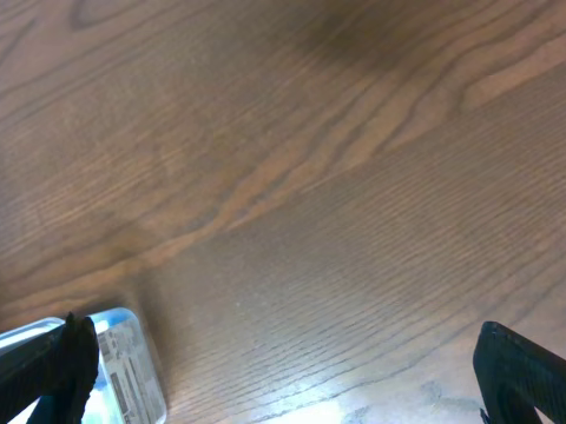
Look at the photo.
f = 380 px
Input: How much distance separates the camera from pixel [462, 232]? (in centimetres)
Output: Maybe 29.8 cm.
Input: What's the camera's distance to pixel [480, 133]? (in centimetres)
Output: Looks like 29.8 cm.
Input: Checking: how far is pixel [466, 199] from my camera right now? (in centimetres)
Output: Depth: 29.8 cm.
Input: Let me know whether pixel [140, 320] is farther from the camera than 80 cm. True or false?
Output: false
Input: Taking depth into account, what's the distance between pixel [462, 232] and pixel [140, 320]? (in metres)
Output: 0.289 m or so.
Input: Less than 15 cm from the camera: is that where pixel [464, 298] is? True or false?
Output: false
